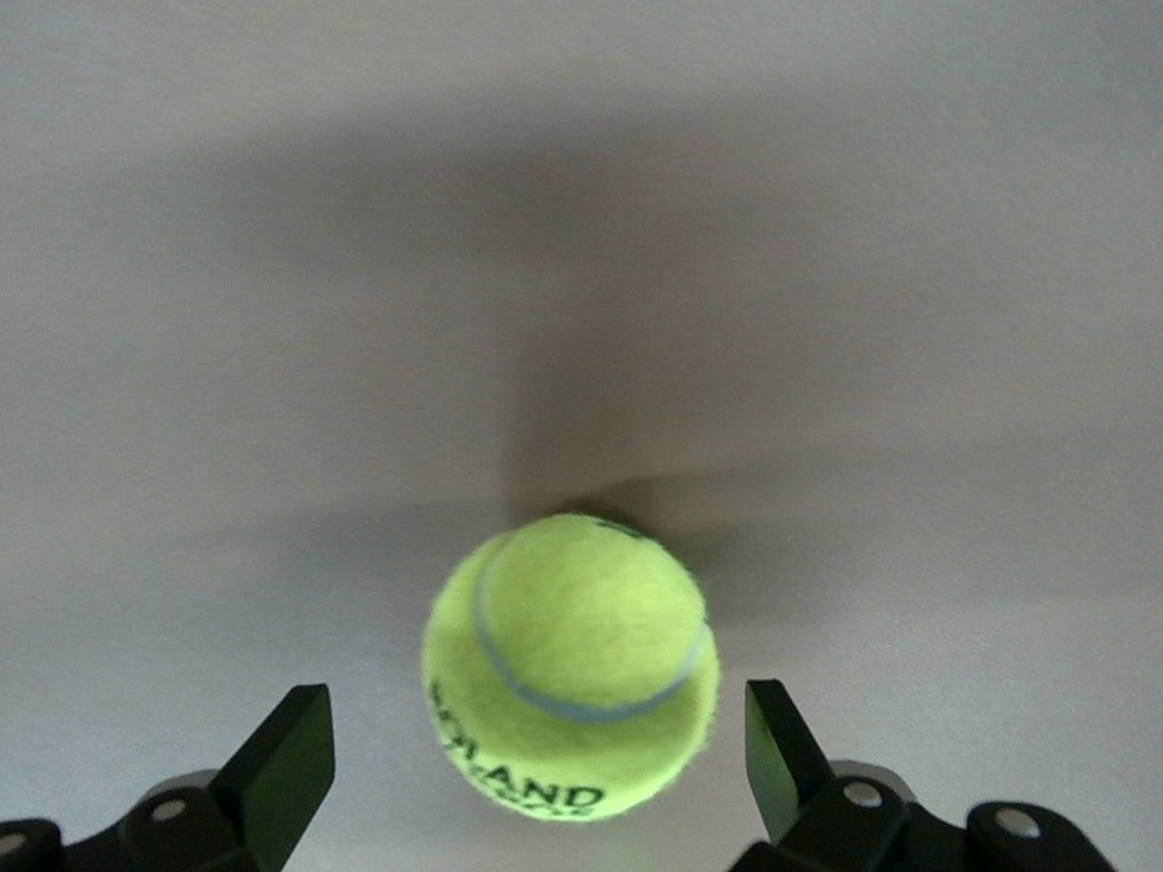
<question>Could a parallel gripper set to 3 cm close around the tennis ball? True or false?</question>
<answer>False</answer>
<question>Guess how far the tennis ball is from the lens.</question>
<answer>14.0 cm</answer>
